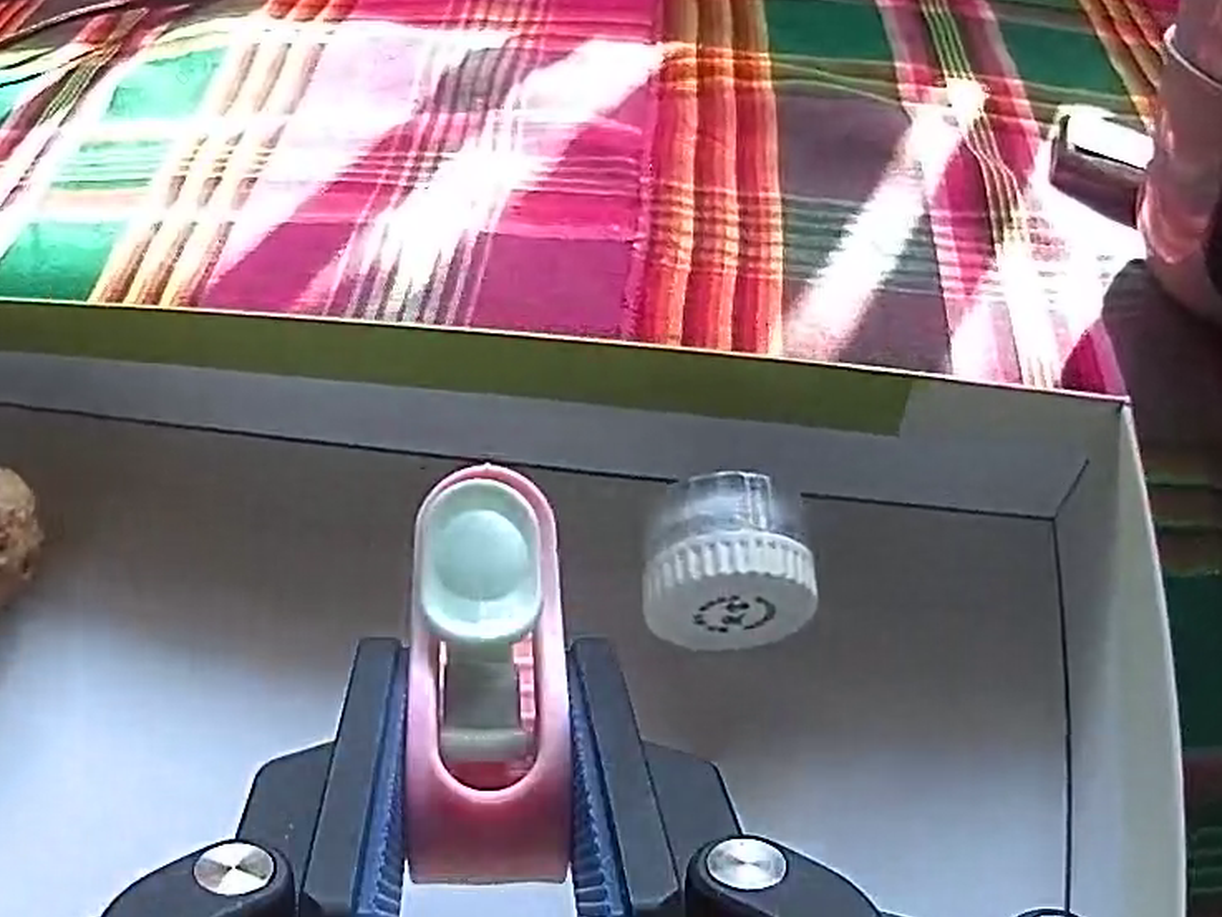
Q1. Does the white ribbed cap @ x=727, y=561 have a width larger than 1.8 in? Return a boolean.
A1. False

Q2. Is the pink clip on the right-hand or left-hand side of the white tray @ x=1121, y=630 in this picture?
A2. left

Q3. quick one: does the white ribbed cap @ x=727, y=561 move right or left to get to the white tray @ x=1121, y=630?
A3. right

